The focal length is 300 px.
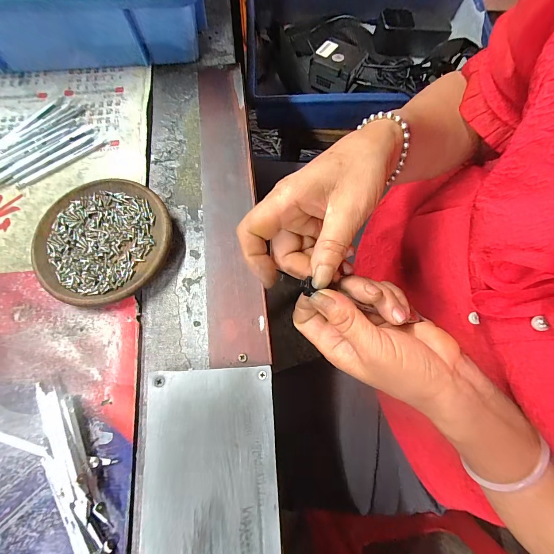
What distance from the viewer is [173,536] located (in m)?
0.204

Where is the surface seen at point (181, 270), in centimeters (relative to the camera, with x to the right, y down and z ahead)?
(-8.6, -0.6, 27.2)

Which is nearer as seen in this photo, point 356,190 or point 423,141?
point 356,190

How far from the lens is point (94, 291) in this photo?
24.9cm

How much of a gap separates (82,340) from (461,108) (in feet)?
1.291

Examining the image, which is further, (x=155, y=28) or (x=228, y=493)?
(x=155, y=28)

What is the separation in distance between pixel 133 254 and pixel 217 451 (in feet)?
0.570

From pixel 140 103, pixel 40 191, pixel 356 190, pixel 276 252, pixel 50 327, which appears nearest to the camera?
pixel 356 190

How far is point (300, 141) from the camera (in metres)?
0.562

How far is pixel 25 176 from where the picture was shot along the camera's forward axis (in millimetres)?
295

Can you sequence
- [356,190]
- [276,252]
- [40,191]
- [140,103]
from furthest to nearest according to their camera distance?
[140,103] > [40,191] > [276,252] > [356,190]

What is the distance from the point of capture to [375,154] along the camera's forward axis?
20.1 centimetres

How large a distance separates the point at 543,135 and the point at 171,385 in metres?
0.300

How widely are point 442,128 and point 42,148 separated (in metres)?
0.380

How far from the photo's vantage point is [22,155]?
0.298m

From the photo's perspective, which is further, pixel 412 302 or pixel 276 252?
pixel 412 302

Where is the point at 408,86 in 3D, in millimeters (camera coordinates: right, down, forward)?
(230, -332, 531)

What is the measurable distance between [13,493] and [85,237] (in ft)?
0.651

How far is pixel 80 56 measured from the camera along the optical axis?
1.049 feet

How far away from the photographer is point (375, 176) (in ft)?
0.660

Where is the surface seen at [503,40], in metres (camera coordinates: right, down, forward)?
(0.185, -0.193, 0.248)

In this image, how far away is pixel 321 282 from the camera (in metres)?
0.210

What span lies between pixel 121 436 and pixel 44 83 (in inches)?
14.61
